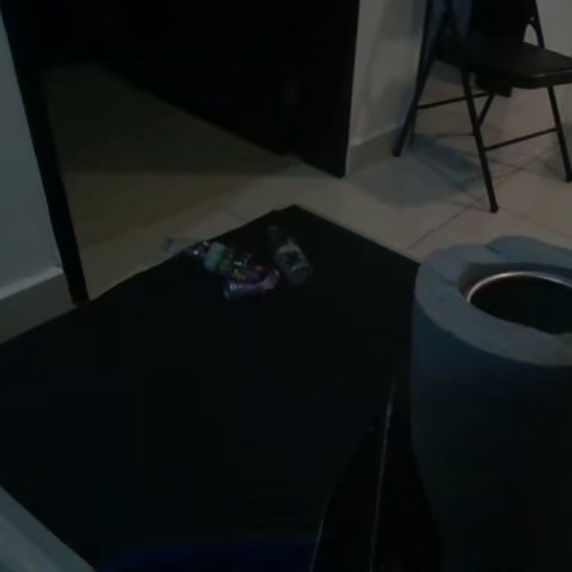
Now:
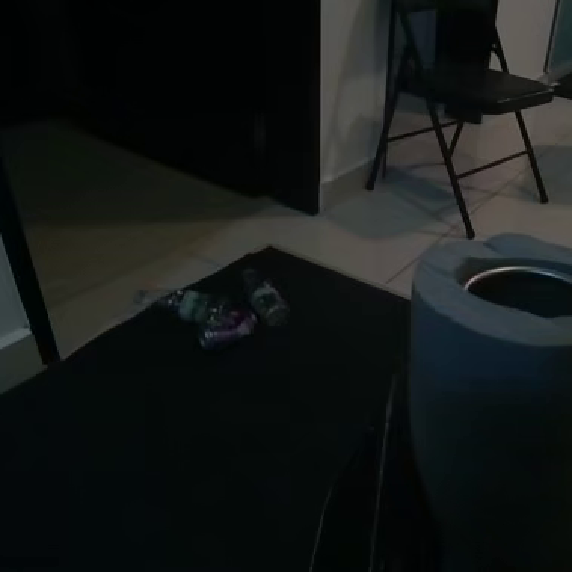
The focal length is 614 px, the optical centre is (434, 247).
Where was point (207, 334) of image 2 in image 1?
[231, 286]
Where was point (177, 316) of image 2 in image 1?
[202, 266]
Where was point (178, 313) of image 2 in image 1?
[204, 263]
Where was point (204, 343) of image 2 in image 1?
[228, 295]
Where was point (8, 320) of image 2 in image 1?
[42, 259]
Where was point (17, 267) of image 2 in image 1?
[54, 207]
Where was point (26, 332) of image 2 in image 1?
[58, 271]
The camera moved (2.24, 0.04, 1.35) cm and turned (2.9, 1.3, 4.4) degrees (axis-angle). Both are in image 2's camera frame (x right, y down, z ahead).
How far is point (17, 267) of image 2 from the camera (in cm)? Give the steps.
Match in image 1: (54, 207)
Lens distortion: small
Corrected for the turn = (54, 207) rotated by (-2.9, -1.3, -4.4) degrees = (34, 268)
Disparity in x = 34 - 17 = 17 px
Pixels from centre = 34 - 434 = -400 px
Depth = (focal length * move right - pixels from centre * move ahead) / disparity = (614 * 2.24 - (-400) * 1.35) / 17 = (1375.36 - (-540)) / 17 = 1915.36 / 17 = 112.7 cm
